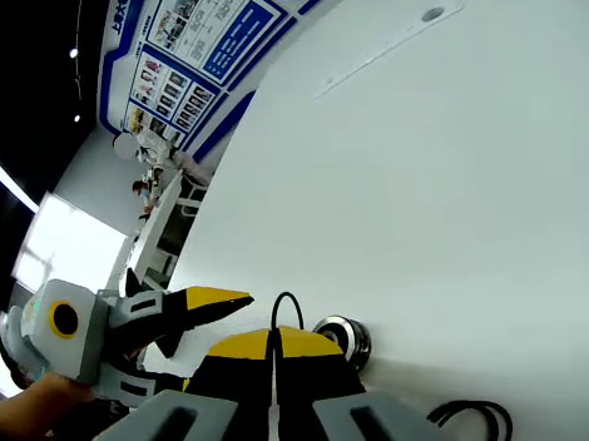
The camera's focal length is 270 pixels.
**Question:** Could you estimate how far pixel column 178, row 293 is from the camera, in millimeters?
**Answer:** 179

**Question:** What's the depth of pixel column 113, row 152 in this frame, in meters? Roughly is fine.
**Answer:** 3.60

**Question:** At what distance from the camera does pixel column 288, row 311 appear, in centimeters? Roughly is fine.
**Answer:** 23

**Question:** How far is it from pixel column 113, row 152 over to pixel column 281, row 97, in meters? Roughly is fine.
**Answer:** 4.32

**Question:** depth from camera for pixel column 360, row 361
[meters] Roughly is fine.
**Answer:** 0.15

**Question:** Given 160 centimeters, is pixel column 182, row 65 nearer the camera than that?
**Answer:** nope

